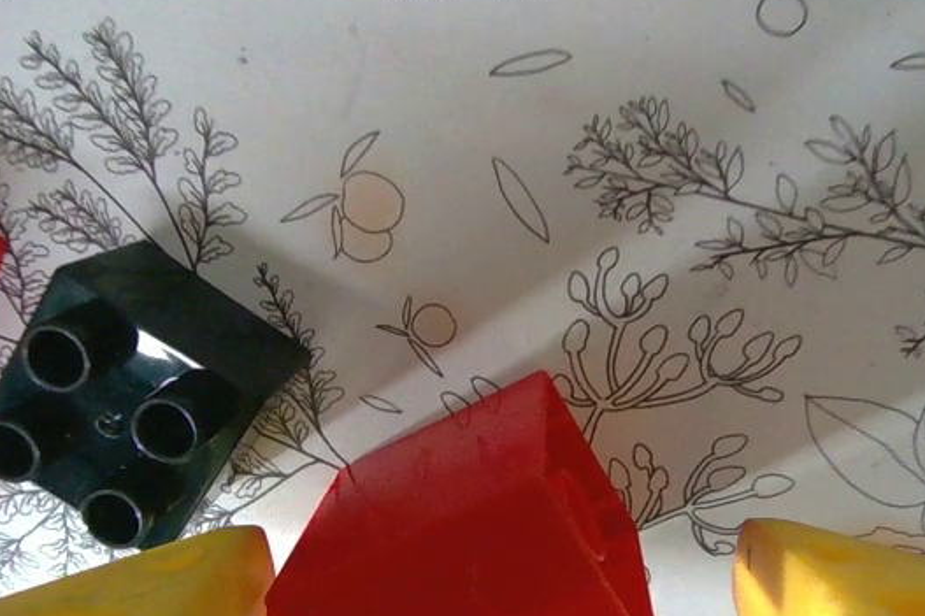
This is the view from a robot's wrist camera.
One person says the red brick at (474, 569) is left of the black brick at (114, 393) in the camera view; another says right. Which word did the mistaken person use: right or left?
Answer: Left
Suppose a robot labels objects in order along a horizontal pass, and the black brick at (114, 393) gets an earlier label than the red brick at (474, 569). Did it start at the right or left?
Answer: Left
